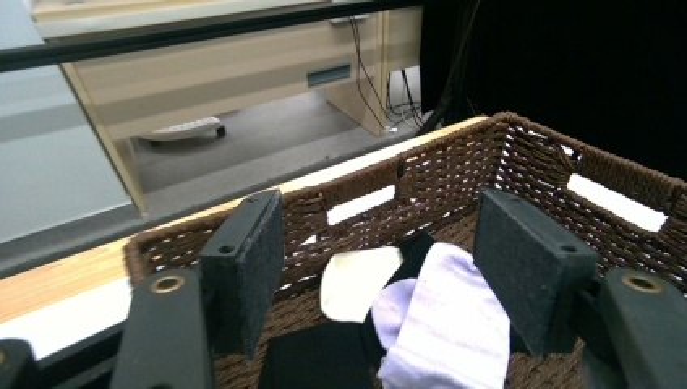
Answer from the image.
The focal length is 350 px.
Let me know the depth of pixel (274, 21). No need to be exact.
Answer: Close to 40 in.
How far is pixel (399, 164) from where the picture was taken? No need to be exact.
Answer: Close to 13 in.
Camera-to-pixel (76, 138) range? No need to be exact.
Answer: Roughly 46 in.
